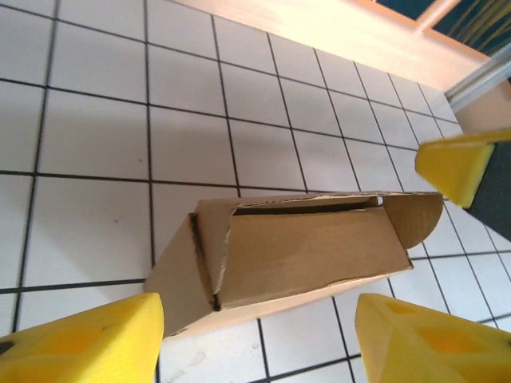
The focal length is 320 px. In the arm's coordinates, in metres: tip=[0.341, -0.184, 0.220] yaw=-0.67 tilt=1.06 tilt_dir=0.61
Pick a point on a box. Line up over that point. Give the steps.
Box: at (243, 258)
Going straight down, the gripper lands at: (136, 349)
Gap right in the image ≈ 0.023 m
Gap up in the image ≈ 0.036 m
Image right, in the arm's axes = (cos(yaw), sin(yaw)) = (cos(-0.67), sin(-0.67)) = (0.784, -0.621)
Image up, in the arm's axes = (-sin(yaw), cos(yaw)) = (0.621, 0.784)
Move = gap right × image right + gap up × image up = 0.023 × (0.784, -0.621) + 0.036 × (0.621, 0.784) = (0.040, 0.014) m
Target = tip + move = (0.341, -0.184) + (0.040, 0.014) = (0.381, -0.170) m
Length of the move = √(0.040² + 0.014²) = 0.042 m
Lined up already (within 0.02 m)? 0.042 ≥ 0.02, so no
